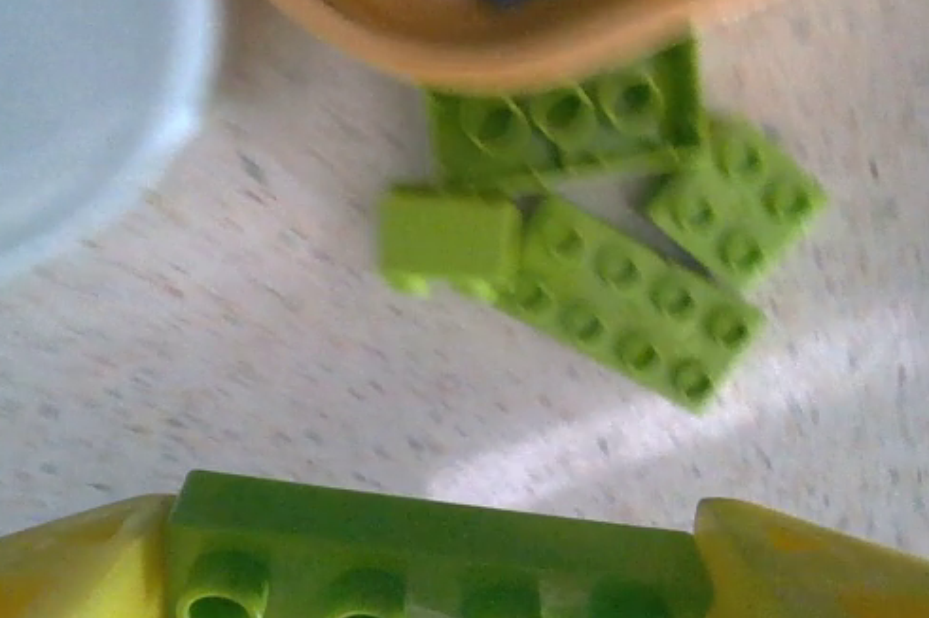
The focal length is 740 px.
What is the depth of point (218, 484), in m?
0.088
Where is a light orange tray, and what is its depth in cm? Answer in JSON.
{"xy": [398, 4], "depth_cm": 17.8}
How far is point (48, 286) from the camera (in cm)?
20.5
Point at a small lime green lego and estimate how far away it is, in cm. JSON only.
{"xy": [735, 208], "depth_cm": 17.5}
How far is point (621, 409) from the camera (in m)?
0.210
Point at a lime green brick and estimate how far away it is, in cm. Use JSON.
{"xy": [591, 288], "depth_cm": 18.2}
